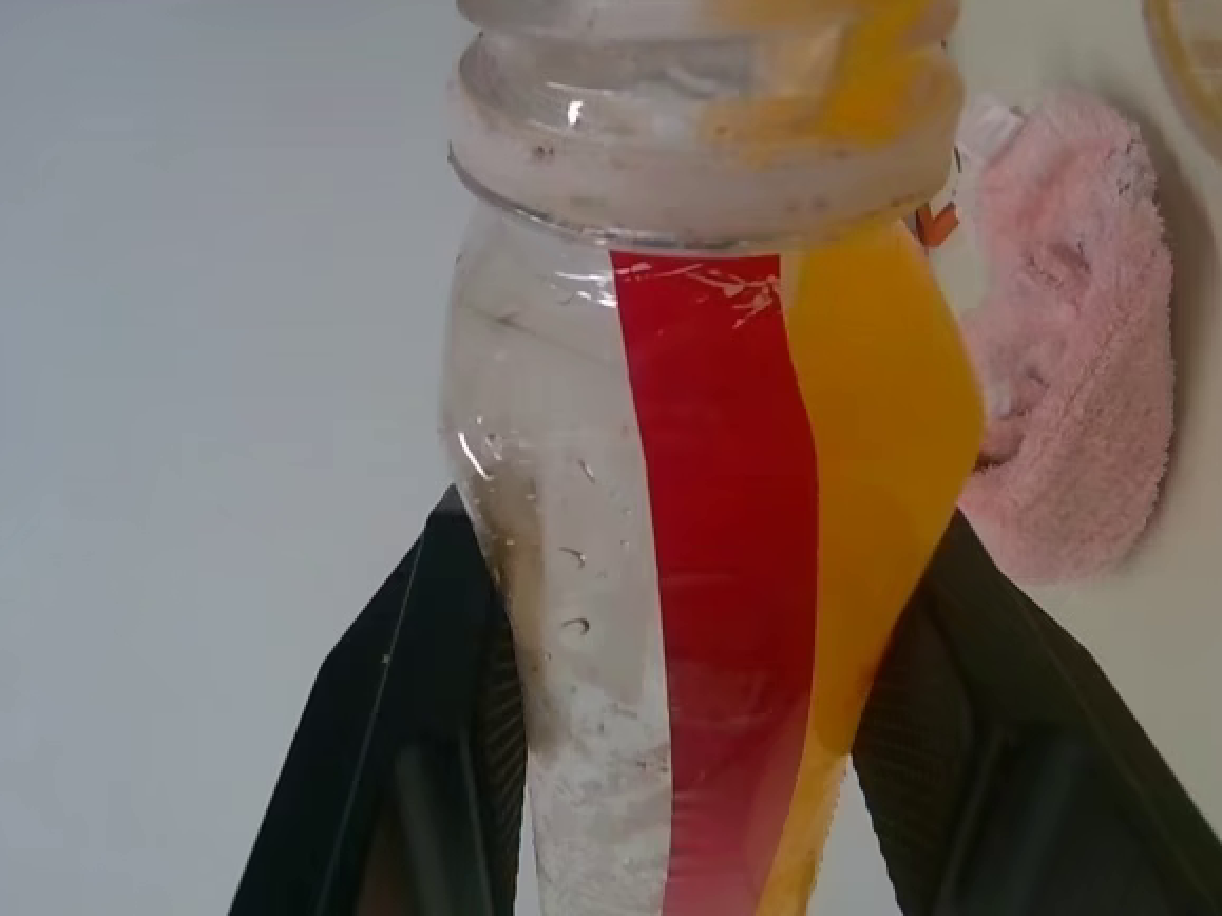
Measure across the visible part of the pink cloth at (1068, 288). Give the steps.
Real span ≈ 18.8 cm
Endpoints: (1065, 579), (1071, 96)
Span in pixels = sqrt((1071 - 1065)^2 + (579 - 96)^2) = 483 px
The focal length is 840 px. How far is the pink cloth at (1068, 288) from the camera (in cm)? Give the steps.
Distance from the camera = focal length * real span / span in pixels = 840 * 18.8 / 483 = 32.7 cm
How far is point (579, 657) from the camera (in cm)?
7.0
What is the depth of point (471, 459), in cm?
7.0
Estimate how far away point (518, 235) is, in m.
0.065
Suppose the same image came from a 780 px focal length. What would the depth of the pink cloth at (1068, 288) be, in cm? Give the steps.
Distance from the camera = focal length * real span / span in pixels = 780 * 18.8 / 483 = 30.4 cm
